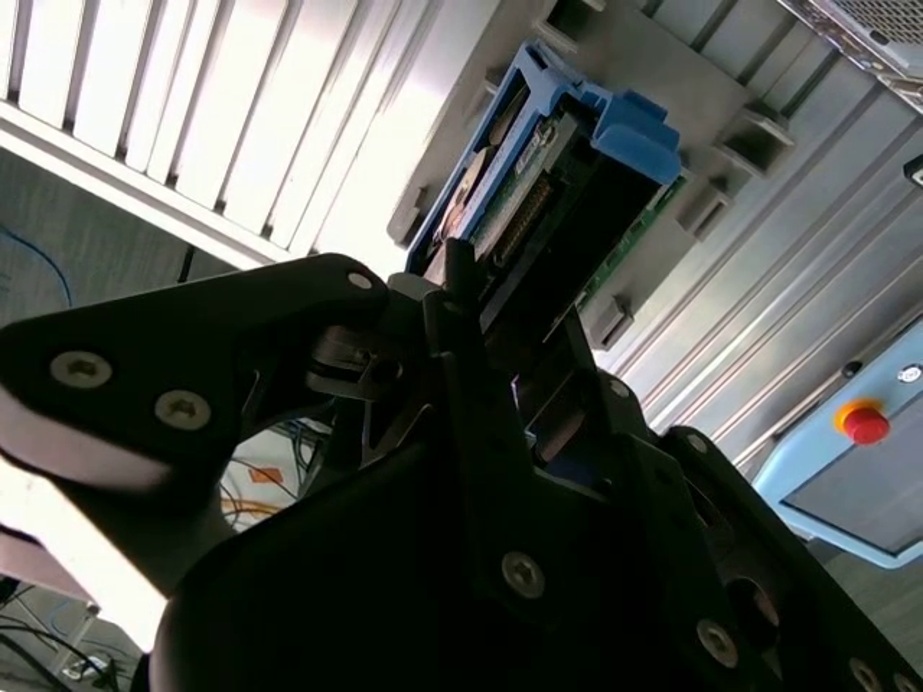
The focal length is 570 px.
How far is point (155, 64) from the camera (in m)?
0.394
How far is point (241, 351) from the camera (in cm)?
8.7
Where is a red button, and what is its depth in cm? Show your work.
Position in the image: (867, 426)
Endpoints: (866, 408), (866, 444)
Size in the image = 444 - 408 = 36 px
Physical size ≈ 2.9 cm
Depth = focal length × physical size / size in the image = 570 × 2.9 / 36 = 45.9 cm
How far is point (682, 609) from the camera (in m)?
0.072
